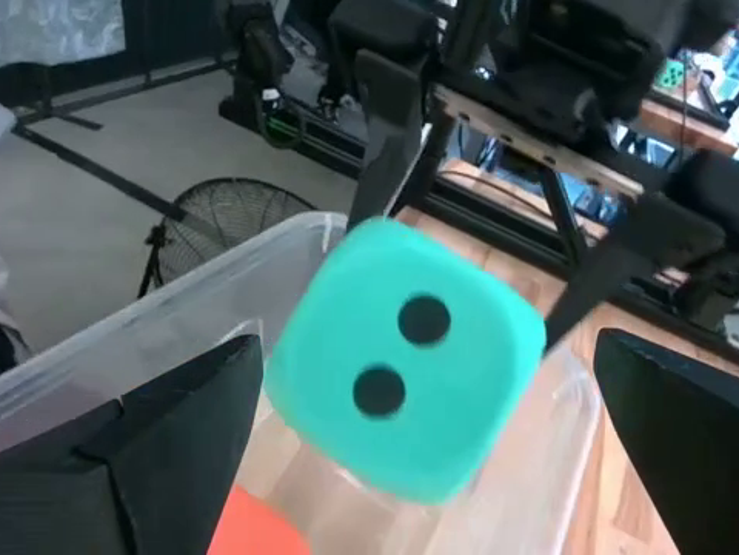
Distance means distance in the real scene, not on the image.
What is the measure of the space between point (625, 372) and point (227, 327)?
20.9cm

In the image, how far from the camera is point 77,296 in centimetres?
139.8

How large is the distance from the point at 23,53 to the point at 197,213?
1383 millimetres

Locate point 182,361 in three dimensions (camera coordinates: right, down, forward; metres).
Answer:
(-0.088, 0.040, 0.242)

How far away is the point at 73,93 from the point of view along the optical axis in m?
2.18

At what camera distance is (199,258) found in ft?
3.96

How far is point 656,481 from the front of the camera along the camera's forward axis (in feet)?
0.28

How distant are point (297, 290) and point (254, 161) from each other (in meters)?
1.99

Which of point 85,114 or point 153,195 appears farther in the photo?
point 85,114

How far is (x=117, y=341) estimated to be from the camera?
0.656 ft

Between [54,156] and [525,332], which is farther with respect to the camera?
[54,156]

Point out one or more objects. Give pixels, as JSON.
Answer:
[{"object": "teal die", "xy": [404, 363]}]

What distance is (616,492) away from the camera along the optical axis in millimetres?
378

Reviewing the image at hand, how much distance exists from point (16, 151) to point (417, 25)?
2086mm

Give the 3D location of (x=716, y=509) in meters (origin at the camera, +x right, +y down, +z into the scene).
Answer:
(0.051, 0.034, 0.072)

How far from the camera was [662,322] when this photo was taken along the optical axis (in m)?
0.55

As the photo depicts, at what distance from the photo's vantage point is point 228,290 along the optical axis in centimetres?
24.6

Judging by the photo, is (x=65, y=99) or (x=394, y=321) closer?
(x=394, y=321)
